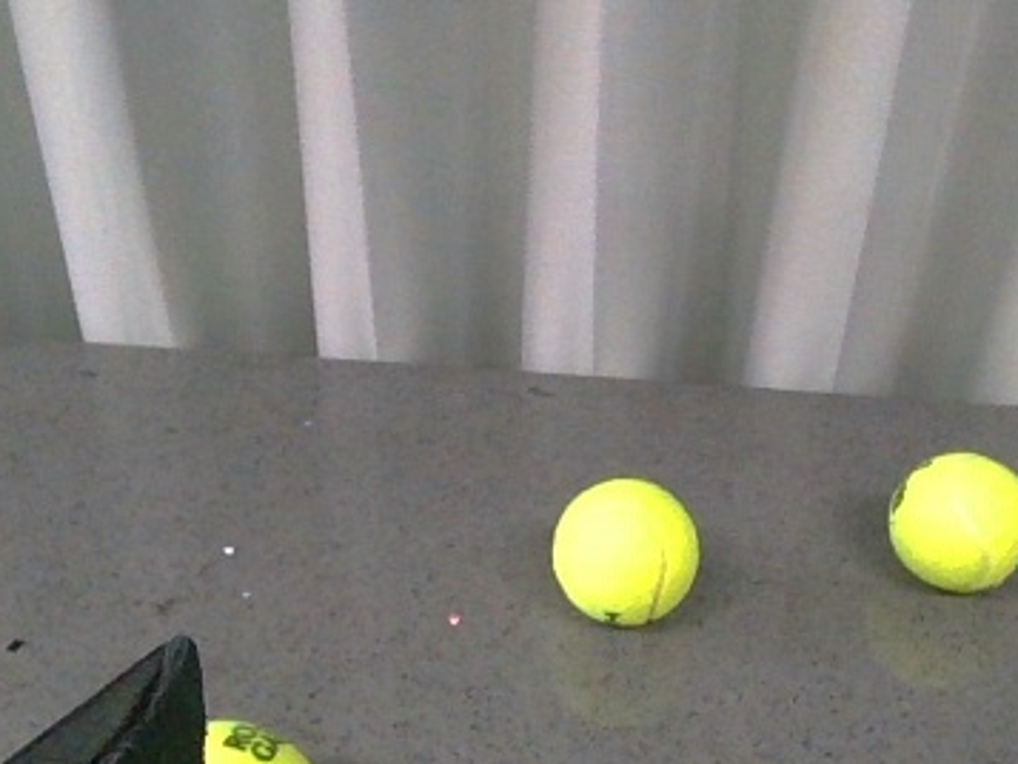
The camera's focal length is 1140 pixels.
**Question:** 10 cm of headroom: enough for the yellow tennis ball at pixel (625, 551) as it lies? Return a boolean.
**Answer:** true

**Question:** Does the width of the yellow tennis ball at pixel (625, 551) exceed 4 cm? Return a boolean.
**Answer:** true

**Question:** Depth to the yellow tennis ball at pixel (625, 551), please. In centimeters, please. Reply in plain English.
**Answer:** Its depth is about 50.4 cm.

